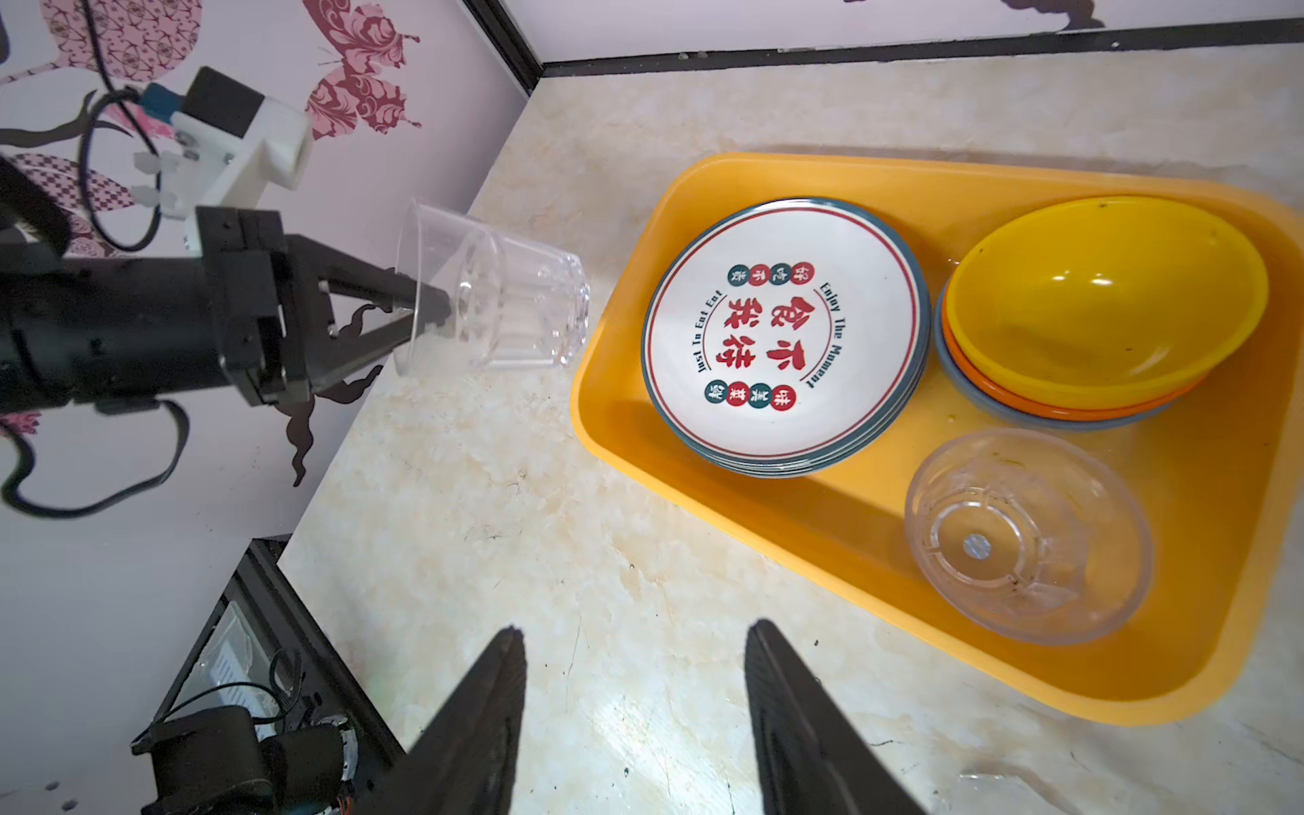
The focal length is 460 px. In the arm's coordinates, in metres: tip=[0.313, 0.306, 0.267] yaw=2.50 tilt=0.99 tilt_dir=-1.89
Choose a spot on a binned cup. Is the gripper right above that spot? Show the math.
Binned cup: at (1023, 537)
Spot straight below the gripper: (800, 629)
Offset right in the picture ≈ 0.131 m
Offset up in the picture ≈ 0.043 m
Picture right, in the arm's axes = (cos(yaw), sin(yaw)) = (cos(2.50), sin(2.50)) = (-0.801, 0.598)
Picture up, in the arm's axes = (-sin(yaw), cos(yaw)) = (-0.598, -0.801)
Move = offset right × picture right + offset up × picture up = 0.131 × (-0.801, 0.598) + 0.043 × (-0.598, -0.801) = (-0.131, 0.044) m
New position = tip + move = (0.313, 0.306) + (-0.131, 0.044) = (0.182, 0.350) m
Distance to move = √((-0.131)² + 0.044²) = 0.138 m
Lined up (within 0.02 m)? 0.138 ≥ 0.02, so no
